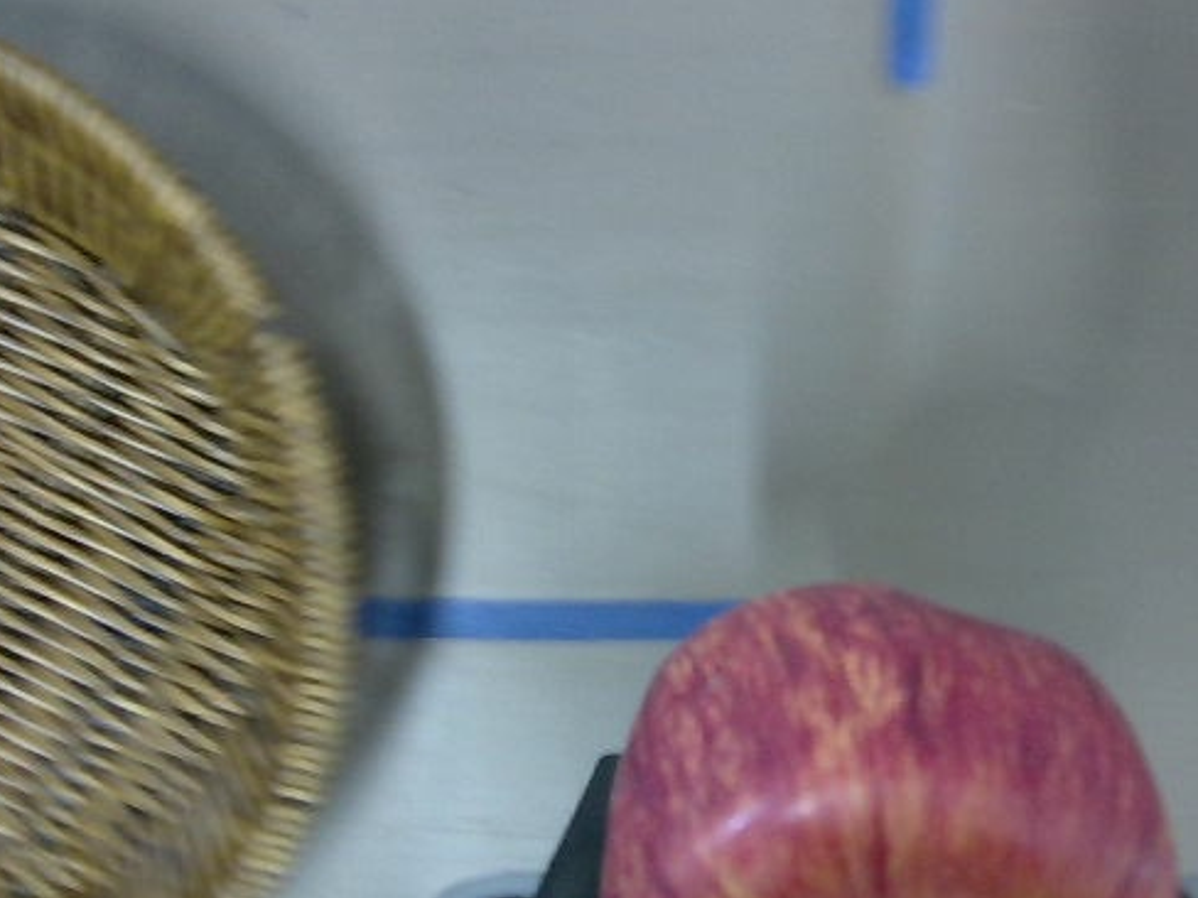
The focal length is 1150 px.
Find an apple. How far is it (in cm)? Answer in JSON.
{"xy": [889, 825], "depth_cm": 10.3}
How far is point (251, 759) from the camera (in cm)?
26.0
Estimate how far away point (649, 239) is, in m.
0.257
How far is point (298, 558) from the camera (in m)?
0.241
